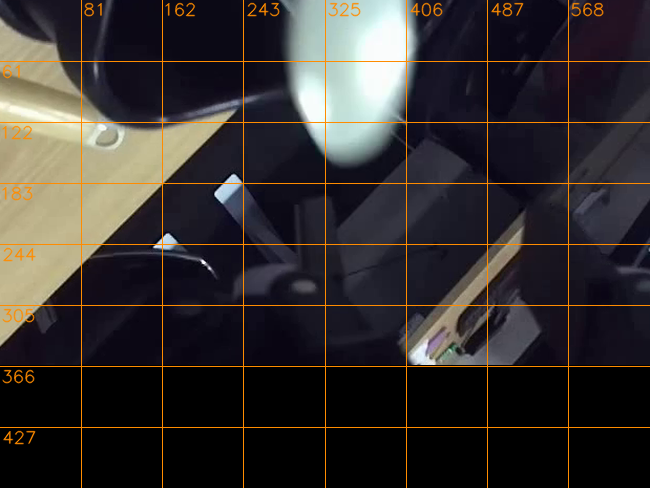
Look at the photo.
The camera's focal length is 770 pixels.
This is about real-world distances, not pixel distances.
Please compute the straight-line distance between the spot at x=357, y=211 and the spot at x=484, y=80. Best guess: 1.32 meters.
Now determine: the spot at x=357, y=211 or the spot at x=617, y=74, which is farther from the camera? Farther: the spot at x=357, y=211
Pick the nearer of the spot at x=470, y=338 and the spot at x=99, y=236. The spot at x=99, y=236.
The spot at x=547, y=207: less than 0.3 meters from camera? yes
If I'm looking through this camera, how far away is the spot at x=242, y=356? Approximately 0.12 meters.
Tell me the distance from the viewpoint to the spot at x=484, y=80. The camera is 1.63 meters from the spot at x=484, y=80.
